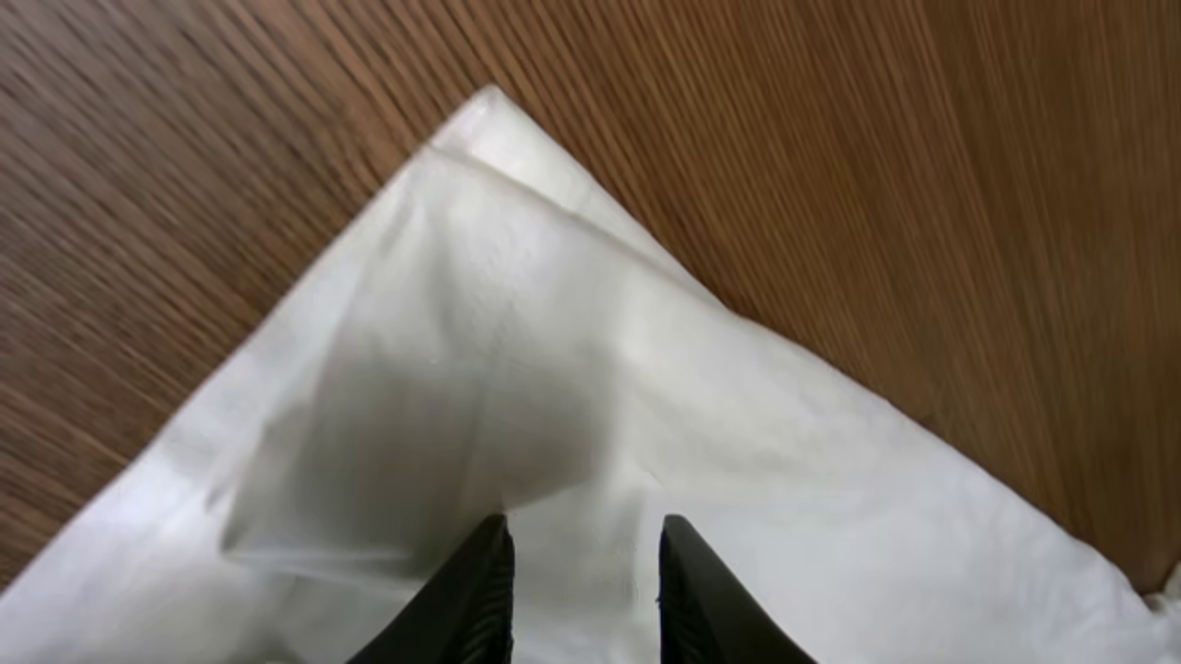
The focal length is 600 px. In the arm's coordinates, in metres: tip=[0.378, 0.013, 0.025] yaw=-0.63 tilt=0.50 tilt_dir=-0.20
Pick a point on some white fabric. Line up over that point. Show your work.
White fabric: at (493, 366)
Going straight down, the gripper lands at: (507, 448)
Error right in the image ≈ -0.002 m
Error up in the image ≈ 0.018 m
Image right, in the arm's axes = (cos(yaw), sin(yaw)) = (cos(-0.63), sin(-0.63)) = (0.808, -0.589)
Image up, in the arm's axes = (-sin(yaw), cos(yaw)) = (0.589, 0.808)
Move = error right × image right + error up × image up = -0.002 × (0.808, -0.589) + 0.018 × (0.589, 0.808) = (0.009, 0.016) m
New position = tip + move = (0.378, 0.013) + (0.009, 0.016) = (0.387, 0.029) m
Length of the move = √(0.009² + 0.016²) = 0.018 m
Already lined up (within 0.02 m)? 0.018 < 0.02, so yes
